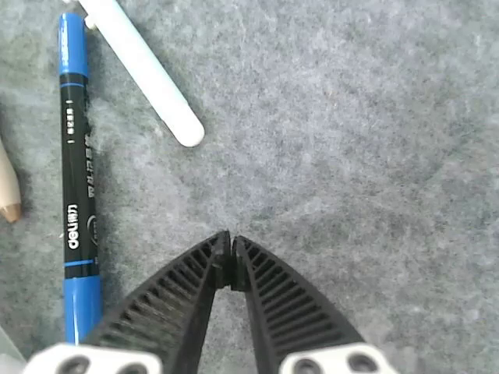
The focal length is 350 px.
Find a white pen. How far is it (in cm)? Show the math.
Location: (106, 15)
Endpoints: (132, 76), (156, 58)
Apparent size = √((156 − 132)² + (76 − 58)²) = 30 px
Physical size ≈ 1.3 cm
Depth = focal length × physical size ÷ apparent size = 350 × 1.3 ÷ 30 = 15.2 cm
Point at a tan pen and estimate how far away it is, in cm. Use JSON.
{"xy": [12, 198], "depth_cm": 14.4}
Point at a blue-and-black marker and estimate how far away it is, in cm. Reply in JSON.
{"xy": [82, 282], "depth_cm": 13.9}
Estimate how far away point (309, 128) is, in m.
0.163
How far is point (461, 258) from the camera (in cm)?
16.0
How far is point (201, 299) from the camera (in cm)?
10.2
